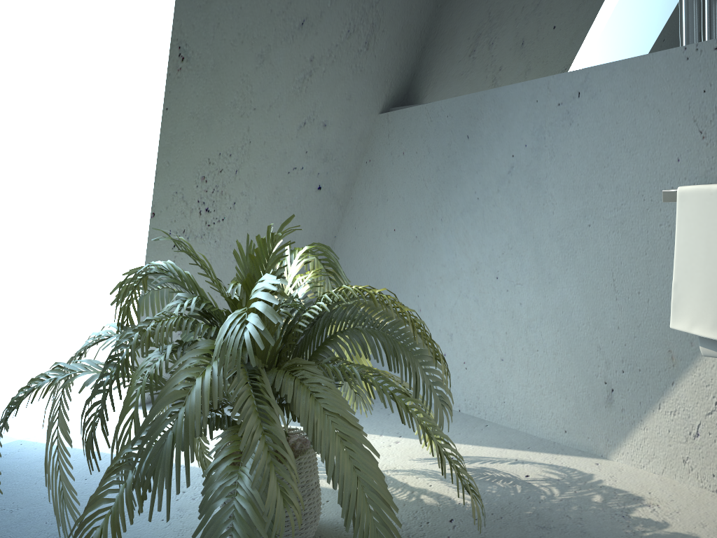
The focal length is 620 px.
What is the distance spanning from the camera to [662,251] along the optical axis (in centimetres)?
175

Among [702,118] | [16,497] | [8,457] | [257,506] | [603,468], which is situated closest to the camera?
[257,506]

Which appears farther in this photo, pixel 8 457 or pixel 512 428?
pixel 8 457

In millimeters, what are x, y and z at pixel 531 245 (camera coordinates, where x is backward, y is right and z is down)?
(-2102, 587, -79)

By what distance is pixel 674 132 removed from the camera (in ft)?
5.49

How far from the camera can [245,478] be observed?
1.18 m

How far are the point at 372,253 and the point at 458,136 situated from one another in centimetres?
73

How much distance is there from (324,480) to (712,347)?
1.21 m

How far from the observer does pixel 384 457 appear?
7.09 feet

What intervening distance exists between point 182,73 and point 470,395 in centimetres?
158

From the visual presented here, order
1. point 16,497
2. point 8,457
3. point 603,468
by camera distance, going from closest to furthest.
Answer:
point 603,468, point 16,497, point 8,457

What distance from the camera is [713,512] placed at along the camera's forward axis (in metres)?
1.65

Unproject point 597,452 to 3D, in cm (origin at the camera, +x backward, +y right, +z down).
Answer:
(-203, 78, 60)

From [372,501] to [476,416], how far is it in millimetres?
1225

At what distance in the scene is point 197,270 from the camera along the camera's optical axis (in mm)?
2611

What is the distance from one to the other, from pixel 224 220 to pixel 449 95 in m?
1.02

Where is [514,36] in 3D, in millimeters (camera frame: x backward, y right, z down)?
(-2163, 545, -811)

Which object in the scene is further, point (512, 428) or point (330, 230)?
point (330, 230)

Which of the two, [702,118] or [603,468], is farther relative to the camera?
[603,468]

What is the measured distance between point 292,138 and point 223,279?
717mm

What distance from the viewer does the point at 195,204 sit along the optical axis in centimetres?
237

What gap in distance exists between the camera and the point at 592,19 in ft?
6.34

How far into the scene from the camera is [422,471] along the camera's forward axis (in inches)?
80.0
